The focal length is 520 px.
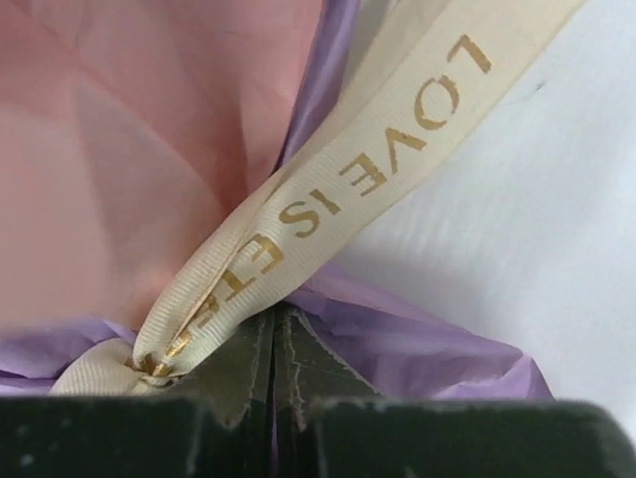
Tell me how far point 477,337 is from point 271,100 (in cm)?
9.0

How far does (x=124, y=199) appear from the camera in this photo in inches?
5.48

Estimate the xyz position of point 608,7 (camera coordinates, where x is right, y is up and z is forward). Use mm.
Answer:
(78, 62, 145)

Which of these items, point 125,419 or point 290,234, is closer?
point 125,419

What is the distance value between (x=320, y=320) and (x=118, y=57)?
88mm

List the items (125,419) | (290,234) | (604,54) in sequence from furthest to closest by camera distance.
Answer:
(604,54) > (290,234) > (125,419)

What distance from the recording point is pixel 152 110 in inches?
5.34

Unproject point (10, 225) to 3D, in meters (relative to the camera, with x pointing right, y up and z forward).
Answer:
(-0.086, 0.004, 0.138)

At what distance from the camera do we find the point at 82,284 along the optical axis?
14.2cm

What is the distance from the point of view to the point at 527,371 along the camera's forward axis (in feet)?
0.521

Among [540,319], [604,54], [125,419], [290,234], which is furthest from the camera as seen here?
[540,319]

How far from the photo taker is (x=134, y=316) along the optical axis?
144mm

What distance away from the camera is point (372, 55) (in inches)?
5.21

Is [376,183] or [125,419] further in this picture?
[376,183]

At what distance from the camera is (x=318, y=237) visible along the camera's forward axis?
127 mm

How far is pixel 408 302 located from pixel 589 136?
0.070m

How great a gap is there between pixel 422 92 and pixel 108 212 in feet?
0.289

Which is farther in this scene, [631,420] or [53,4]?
[631,420]

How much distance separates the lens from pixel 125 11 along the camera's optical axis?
0.129m

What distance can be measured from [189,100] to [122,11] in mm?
27

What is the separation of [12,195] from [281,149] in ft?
0.246

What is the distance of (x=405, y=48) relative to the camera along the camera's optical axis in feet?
0.414

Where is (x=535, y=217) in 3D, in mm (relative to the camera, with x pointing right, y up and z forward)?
(64, 6, 160)
